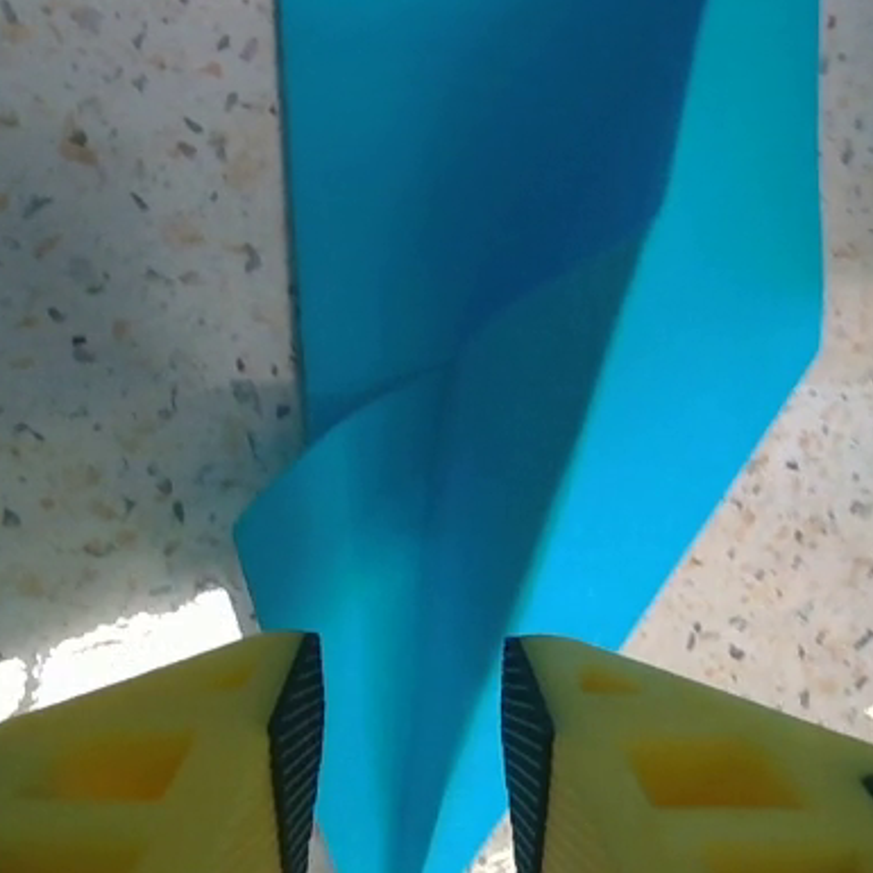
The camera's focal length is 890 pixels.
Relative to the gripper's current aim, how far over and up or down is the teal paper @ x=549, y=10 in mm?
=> 19 mm right and 59 mm up, then it's aligned.
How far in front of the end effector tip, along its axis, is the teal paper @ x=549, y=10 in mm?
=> 71 mm ahead.
